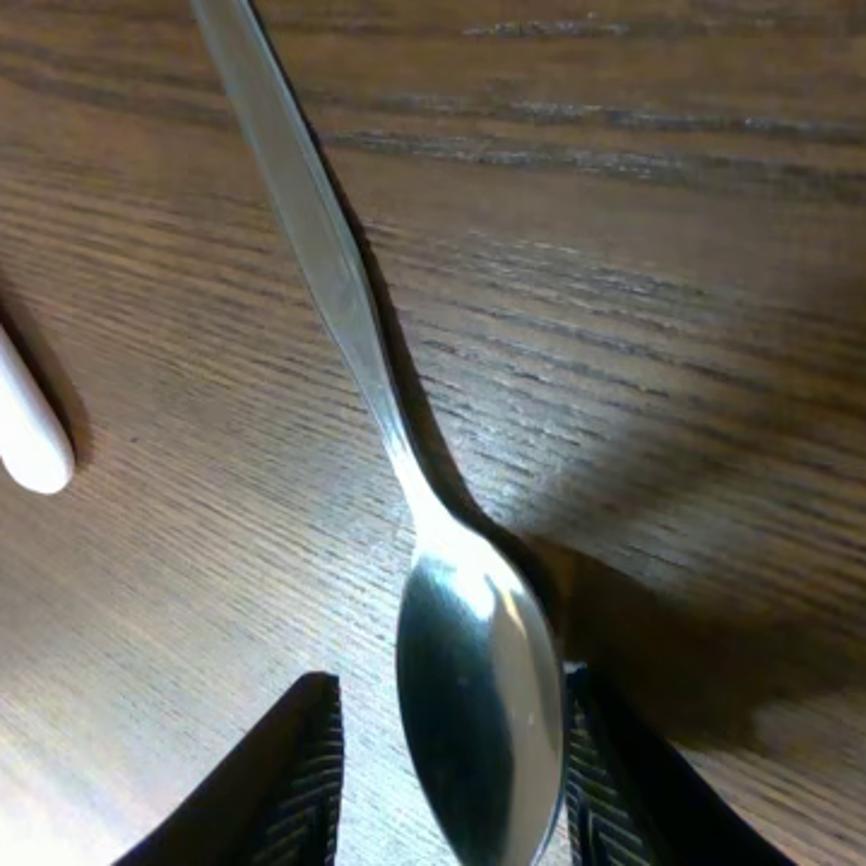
the steel spoon at <482, 672> distance from fingertips:
0.006 metres
remaining TCP advance to the long metal handle at <304, 200>:
0.025 metres
the long metal handle at <304, 200> left/right of gripper:
Left
the long metal handle at <304, 200> offset above or below gripper aim (wrist camera):
0.056 metres up
